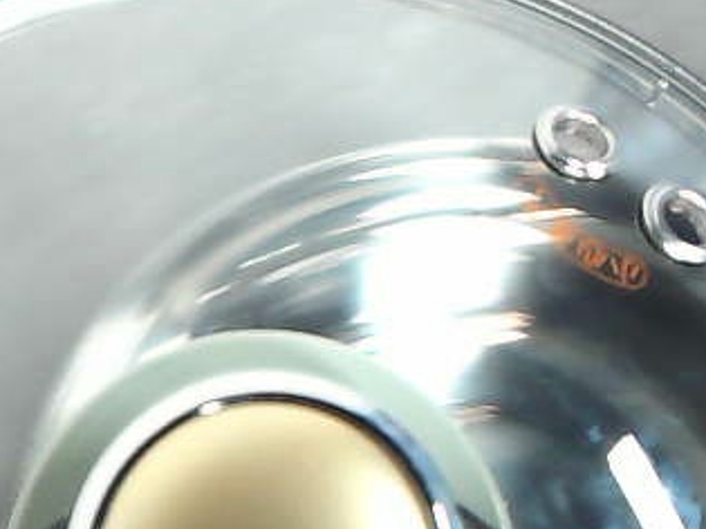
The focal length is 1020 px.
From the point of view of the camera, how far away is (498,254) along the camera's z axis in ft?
0.608

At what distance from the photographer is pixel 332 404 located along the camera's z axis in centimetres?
11.0

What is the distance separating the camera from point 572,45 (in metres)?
0.200

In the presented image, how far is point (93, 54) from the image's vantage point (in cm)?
46.6

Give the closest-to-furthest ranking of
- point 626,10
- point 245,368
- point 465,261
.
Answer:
point 245,368 → point 465,261 → point 626,10

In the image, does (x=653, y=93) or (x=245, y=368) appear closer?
(x=245, y=368)

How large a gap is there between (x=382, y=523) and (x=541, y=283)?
3.49 inches

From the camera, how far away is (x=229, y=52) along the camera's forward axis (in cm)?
47.8

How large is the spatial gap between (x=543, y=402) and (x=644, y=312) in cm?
2.4

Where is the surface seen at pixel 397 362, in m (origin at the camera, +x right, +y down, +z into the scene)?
(0.008, 0.017, 0.178)

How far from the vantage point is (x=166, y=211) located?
0.466 metres

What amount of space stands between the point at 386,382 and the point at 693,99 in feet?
0.332

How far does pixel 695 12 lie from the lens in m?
0.527

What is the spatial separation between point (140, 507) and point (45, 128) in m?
0.389

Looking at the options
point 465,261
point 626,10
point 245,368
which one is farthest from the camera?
point 626,10

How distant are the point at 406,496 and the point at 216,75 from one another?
1.293 feet

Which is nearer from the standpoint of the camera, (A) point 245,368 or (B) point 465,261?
(A) point 245,368

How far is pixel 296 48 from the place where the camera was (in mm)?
462

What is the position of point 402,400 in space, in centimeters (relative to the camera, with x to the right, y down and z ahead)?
(0.6, 1.7, 12.4)

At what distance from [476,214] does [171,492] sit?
9.8cm

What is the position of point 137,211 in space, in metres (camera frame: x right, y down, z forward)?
(-0.100, -0.025, 0.467)

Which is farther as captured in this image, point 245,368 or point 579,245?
point 579,245

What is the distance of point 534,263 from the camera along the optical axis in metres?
0.185
